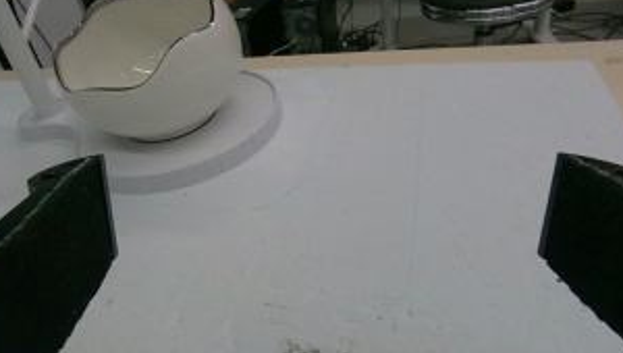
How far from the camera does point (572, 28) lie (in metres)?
2.03

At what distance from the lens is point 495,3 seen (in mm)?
1070

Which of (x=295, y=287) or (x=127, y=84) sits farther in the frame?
(x=127, y=84)

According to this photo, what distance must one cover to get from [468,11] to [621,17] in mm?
1396

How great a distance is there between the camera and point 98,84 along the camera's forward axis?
34.8cm

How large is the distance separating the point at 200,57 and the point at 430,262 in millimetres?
188

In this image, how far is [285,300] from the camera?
221 millimetres

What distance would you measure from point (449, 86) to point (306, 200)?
0.17 meters

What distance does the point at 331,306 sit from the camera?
215 mm

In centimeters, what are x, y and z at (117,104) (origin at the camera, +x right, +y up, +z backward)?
(-12.6, 4.6, -28.2)

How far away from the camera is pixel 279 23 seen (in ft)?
6.13

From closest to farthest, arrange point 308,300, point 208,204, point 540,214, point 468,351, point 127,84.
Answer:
point 468,351 < point 308,300 < point 540,214 < point 208,204 < point 127,84

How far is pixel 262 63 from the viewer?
1.581 feet

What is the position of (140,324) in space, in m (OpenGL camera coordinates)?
(-0.084, -0.073, -0.219)

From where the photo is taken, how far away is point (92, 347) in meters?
0.21

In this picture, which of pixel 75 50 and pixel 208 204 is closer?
pixel 208 204

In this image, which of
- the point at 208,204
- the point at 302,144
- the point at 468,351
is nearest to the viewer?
the point at 468,351

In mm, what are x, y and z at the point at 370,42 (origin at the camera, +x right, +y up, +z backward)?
(266, 611, -2053)

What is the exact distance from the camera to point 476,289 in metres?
0.21

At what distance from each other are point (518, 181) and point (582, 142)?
5.7 centimetres

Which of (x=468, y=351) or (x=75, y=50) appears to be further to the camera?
(x=75, y=50)

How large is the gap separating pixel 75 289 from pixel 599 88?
368 millimetres

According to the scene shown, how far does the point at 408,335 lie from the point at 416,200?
8.9 centimetres
